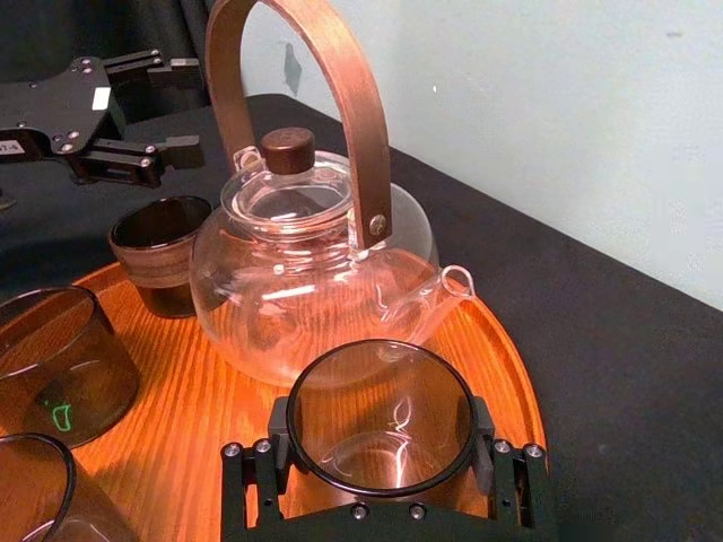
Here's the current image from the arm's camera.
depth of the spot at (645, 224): 31.7 cm.
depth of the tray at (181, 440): 23.6 cm.
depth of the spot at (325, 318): 21.9 cm.
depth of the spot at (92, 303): 24.8 cm.
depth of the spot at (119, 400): 24.8 cm.
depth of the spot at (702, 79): 25.7 cm.
